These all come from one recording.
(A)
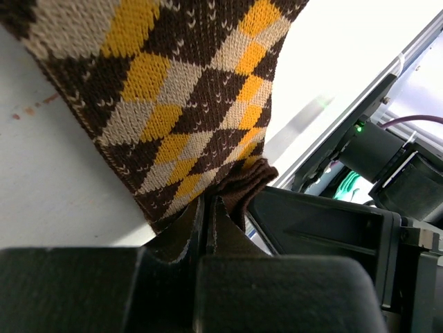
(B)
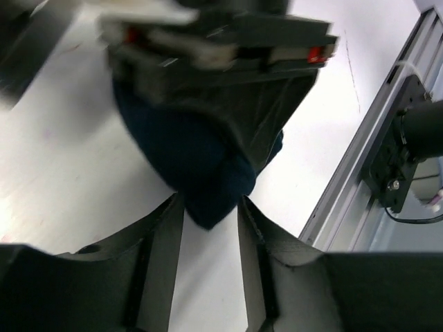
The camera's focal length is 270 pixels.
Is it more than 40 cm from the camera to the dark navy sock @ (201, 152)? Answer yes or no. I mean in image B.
no
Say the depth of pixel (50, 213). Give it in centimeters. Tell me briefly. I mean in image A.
Close to 8.4 cm.
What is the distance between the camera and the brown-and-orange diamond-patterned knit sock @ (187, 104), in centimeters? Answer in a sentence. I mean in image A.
I'd say 8.0 cm.
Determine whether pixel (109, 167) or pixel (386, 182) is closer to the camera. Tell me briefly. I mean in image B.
Should be pixel (109, 167).
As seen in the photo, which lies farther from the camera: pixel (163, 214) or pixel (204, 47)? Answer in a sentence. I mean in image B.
Pixel (163, 214) is the farther one.
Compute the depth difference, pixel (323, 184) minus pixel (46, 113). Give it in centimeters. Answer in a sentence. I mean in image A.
Pixel (323, 184) is farther by 54.7 cm.
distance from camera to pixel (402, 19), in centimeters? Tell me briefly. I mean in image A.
Maybe 24.0 cm.
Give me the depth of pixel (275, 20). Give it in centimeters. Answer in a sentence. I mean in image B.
It's about 10.0 cm away.
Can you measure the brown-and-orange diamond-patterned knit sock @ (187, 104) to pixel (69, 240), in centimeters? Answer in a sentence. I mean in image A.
It's about 6.7 cm.
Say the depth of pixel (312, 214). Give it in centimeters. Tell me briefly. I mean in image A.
Roughly 15.7 cm from the viewpoint.
